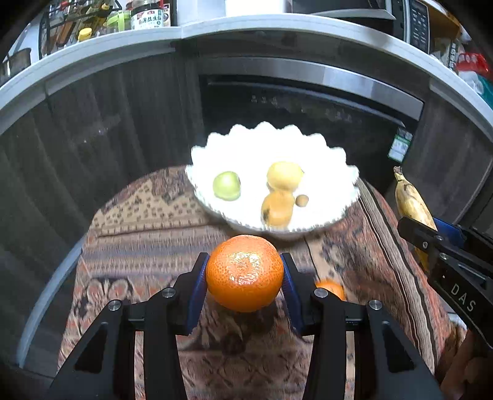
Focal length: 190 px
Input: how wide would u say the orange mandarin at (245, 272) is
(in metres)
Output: 0.042 metres.
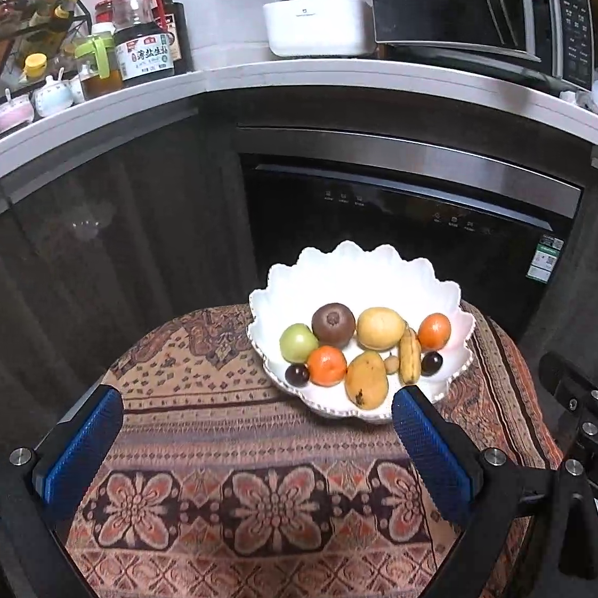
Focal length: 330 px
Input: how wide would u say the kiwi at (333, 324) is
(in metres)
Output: 0.054 metres.
